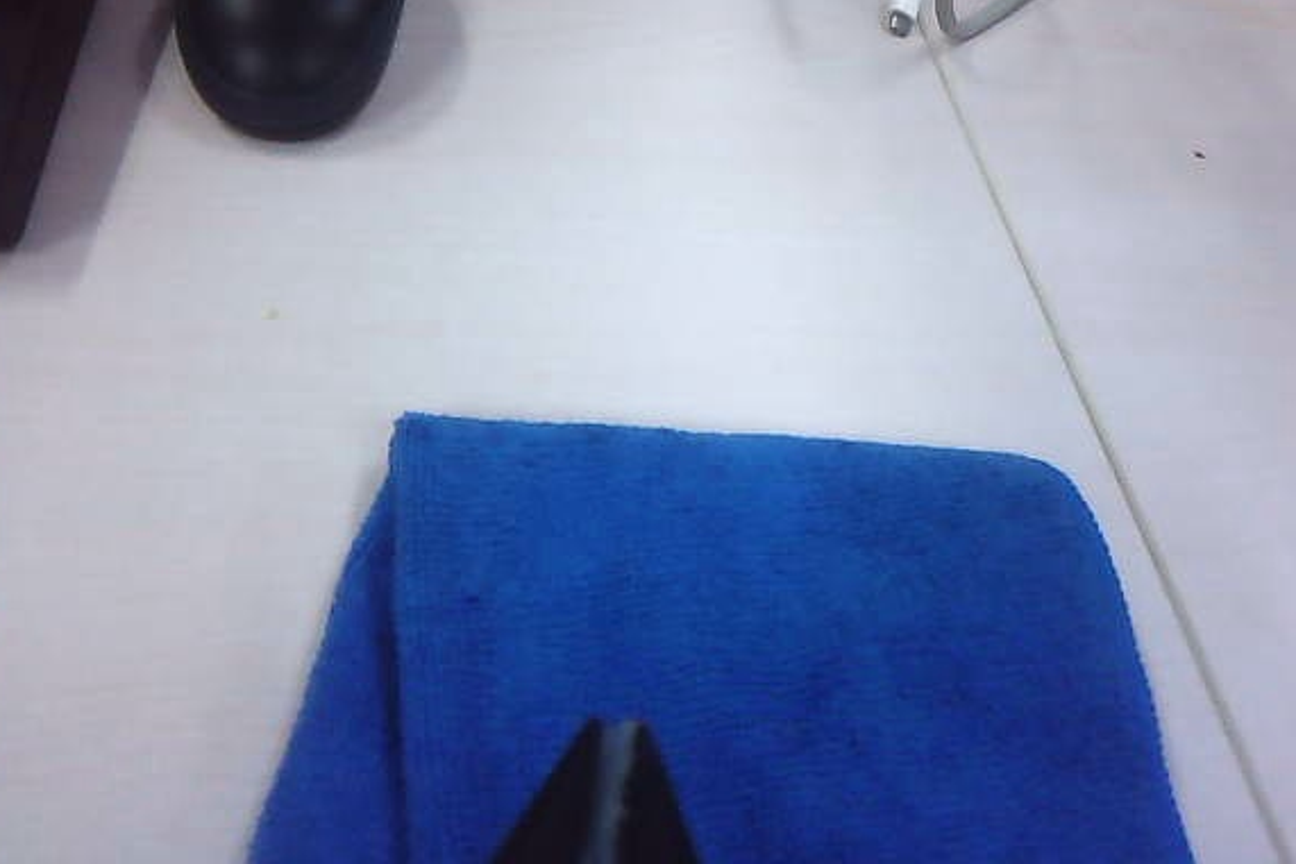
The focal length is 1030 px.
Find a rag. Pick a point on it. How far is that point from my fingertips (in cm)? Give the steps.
Where the fingertips would meet: pixel (615, 735), depth ≈ 9.5 cm
Rag: pixel (741, 636), depth ≈ 20.9 cm
Forward = object depth − fingertip depth = 20.9 − 9.5 = 11.4 cm
Right of the fingertips ≈ 1.4 cm
Down from the fingertips ≈ 2.6 cm
Straight-line distance = √(forward² + right² + down²) = √(11.4² + 1.4² + 2.6²) = 11.8 cm
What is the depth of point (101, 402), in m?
0.23
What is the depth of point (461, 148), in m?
0.31
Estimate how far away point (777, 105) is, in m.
0.36
